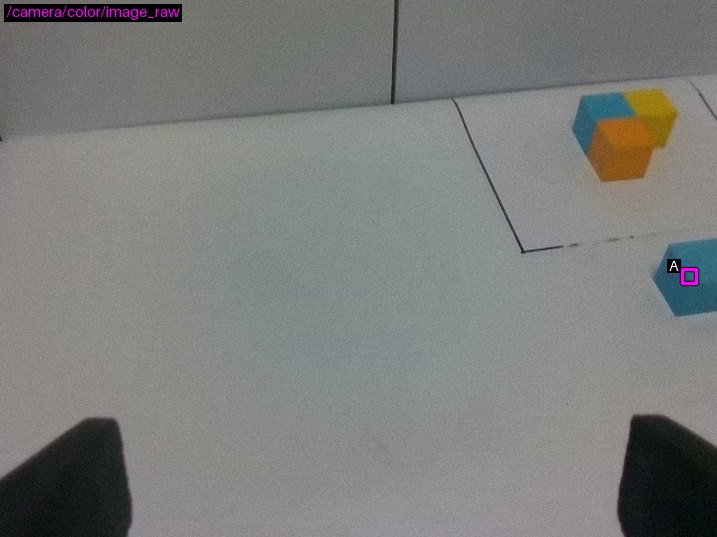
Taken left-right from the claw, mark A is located 230 mm to the right.
